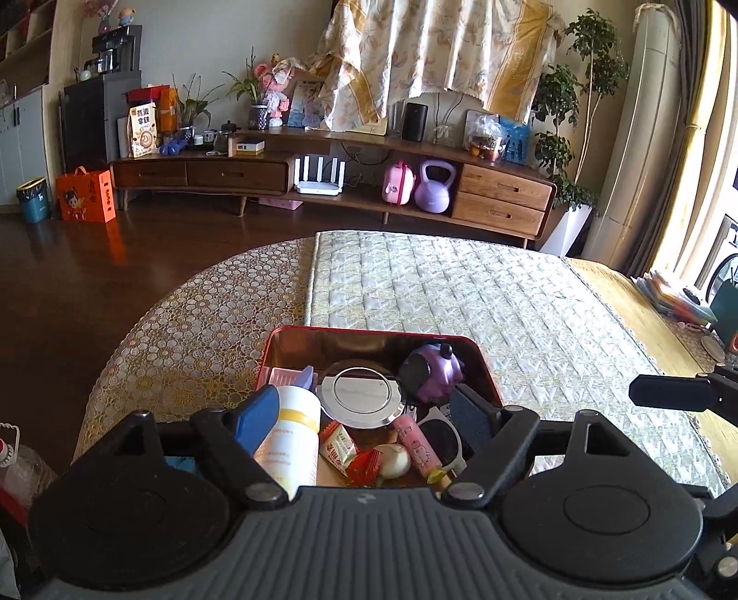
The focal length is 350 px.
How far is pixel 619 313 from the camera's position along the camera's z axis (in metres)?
0.51

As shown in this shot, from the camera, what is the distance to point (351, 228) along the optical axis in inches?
68.71

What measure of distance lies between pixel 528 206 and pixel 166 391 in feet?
5.72

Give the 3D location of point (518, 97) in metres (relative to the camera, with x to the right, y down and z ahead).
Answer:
(0.796, -1.093, 1.425)

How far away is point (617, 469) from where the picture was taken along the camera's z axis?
51 mm

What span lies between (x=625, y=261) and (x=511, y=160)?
0.89 m

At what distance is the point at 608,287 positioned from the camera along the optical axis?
58.4 cm

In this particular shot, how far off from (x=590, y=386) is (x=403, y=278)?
295 millimetres

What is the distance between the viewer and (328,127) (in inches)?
63.50

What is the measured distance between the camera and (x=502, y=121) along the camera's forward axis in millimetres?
1601

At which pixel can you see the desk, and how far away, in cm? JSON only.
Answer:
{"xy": [531, 296], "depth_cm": 50.2}

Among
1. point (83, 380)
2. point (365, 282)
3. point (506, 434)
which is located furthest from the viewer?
point (83, 380)

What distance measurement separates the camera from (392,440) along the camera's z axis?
0.26 m

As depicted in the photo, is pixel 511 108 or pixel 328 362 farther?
pixel 511 108

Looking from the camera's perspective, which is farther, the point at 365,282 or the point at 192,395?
the point at 365,282

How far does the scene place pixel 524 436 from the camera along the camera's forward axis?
8.0cm

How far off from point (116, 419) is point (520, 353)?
1.449 ft

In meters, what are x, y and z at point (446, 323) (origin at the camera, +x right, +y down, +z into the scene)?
(0.099, 0.020, 0.416)
